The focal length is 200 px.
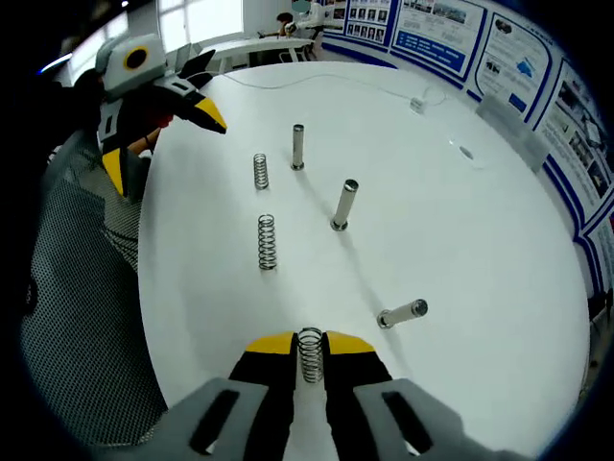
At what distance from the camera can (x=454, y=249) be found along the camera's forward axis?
19.5 centimetres

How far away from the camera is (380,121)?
1.069ft

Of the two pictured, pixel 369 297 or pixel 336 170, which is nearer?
pixel 369 297

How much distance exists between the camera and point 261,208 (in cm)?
20.7

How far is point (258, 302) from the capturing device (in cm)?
16.0

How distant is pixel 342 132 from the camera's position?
11.49 inches

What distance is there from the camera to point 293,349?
8.3 centimetres

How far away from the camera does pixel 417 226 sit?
208 millimetres

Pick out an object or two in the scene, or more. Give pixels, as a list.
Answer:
- spring [309, 354]

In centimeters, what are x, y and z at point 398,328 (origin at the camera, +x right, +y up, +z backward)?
(7.7, -8.1, -15.2)

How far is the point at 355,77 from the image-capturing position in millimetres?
492

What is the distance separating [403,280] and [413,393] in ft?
0.47

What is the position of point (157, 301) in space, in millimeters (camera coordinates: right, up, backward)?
(-149, -63, -149)

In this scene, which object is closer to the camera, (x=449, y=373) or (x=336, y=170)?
(x=449, y=373)

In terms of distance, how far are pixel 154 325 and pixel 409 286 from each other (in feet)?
0.81

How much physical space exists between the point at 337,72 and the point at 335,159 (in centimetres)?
51.6

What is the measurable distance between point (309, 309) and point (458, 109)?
0.88 metres
